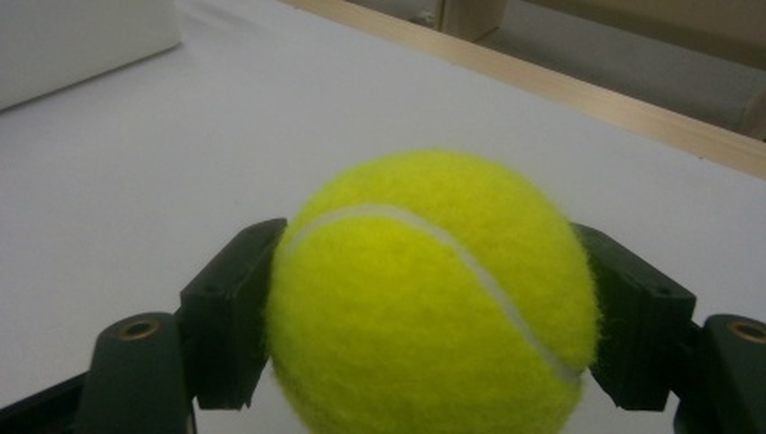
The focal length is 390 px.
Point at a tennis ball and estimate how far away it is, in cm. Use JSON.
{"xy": [432, 313], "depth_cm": 6.1}
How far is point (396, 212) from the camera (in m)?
0.067
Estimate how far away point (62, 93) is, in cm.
29.3
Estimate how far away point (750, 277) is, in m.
0.208
